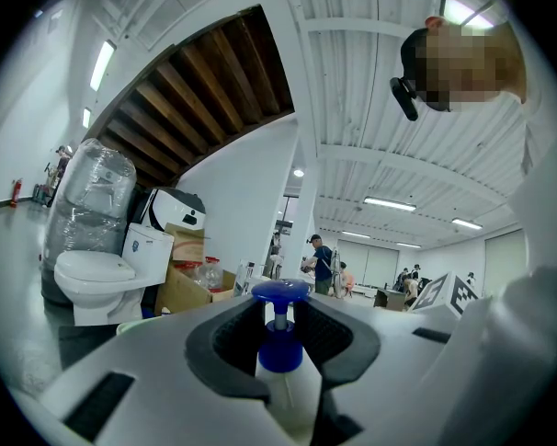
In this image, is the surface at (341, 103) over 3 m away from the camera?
no
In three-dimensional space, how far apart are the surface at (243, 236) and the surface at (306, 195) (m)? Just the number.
1.33
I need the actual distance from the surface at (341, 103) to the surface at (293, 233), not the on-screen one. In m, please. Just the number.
1.85
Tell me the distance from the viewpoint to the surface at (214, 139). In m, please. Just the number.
1.54
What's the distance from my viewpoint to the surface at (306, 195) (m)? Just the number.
2.21
